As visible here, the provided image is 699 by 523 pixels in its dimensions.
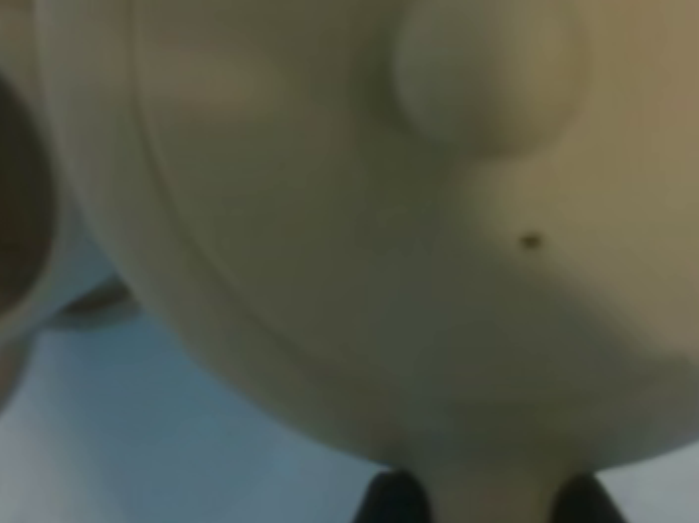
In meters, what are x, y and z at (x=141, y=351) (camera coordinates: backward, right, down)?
(-0.259, -0.044, 0.019)

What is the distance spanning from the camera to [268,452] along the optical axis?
258mm

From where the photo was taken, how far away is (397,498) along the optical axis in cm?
11.2

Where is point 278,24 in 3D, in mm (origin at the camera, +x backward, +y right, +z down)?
(-103, -6, -20)

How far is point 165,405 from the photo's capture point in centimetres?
26.1

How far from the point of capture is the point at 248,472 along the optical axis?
0.856 ft

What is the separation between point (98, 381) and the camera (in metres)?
0.264

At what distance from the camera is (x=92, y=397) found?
26.5 centimetres

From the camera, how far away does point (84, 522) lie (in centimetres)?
27.3

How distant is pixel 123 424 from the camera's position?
0.265 meters

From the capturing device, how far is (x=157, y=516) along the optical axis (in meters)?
0.269
